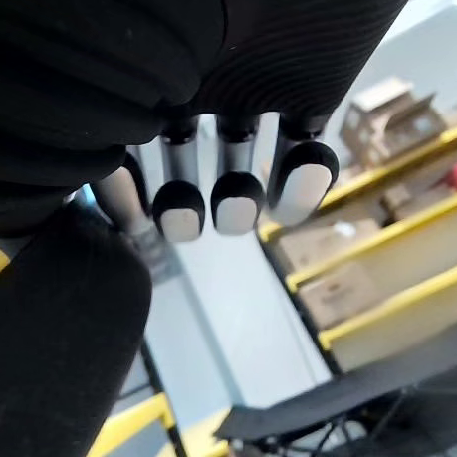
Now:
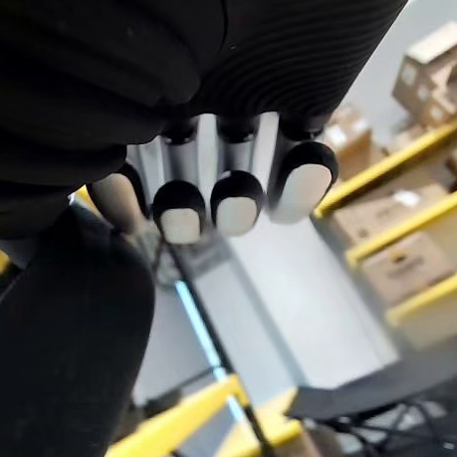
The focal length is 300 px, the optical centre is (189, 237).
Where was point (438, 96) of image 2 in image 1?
[376, 141]
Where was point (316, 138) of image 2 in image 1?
on the gripper
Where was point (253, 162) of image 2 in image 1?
moved
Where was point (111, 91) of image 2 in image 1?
on the gripper
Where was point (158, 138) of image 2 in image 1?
on the gripper
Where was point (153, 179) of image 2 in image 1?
moved
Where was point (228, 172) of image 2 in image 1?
on the gripper
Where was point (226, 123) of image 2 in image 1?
on the gripper
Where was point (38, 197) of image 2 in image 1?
on the gripper
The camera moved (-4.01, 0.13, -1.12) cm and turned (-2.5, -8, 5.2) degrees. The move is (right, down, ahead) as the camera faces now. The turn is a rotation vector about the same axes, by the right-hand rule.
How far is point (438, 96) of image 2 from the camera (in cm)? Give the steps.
Same point in image 1: (376, 141)
Lens distortion: small
With the camera's turn undone = (376, 141) rotated by (2.5, 8, -5.2) degrees = (432, 95)
Parallax in x = 432 − 438 = -6 px, too small to triangulate
Estimated depth ≈ 121.4 cm
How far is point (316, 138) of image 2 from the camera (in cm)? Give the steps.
Same point in image 1: it moves with the camera, so can't triangulate
Estimated depth ≈ 9.5 cm
